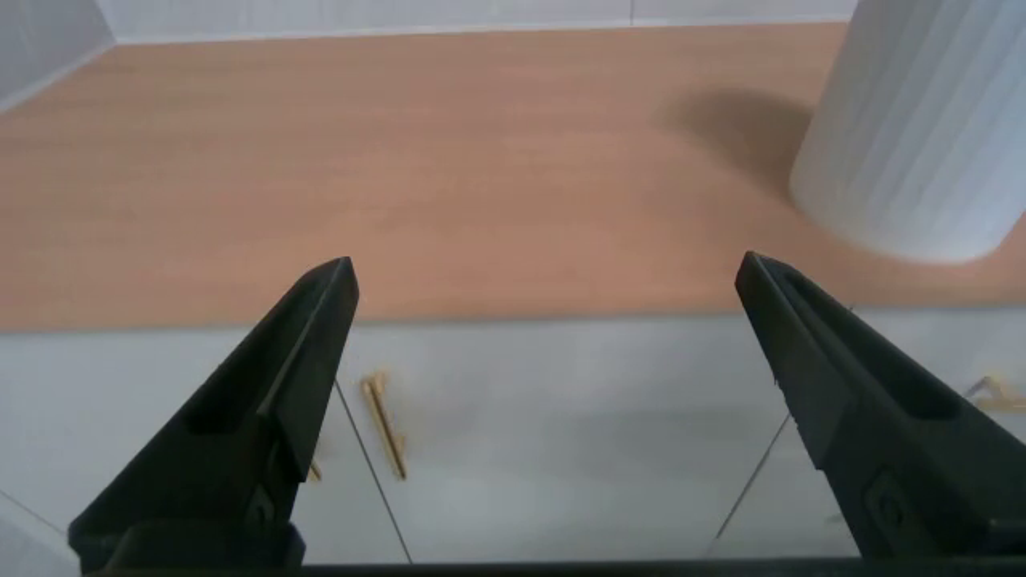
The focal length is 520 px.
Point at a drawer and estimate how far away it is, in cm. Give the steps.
Location: (585, 425)
Edges: (368, 446), (771, 435)
Size in pixels = √((771 - 368)² + (446 - 435)²) = 403 px
Physical size ≈ 39.6 cm
Distance from the camera = focal length · physical size / size in pixels = 520 · 39.6 / 403 = 51.1 cm
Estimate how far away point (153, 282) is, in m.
0.372
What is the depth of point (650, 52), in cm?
74.7
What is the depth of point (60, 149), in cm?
52.9
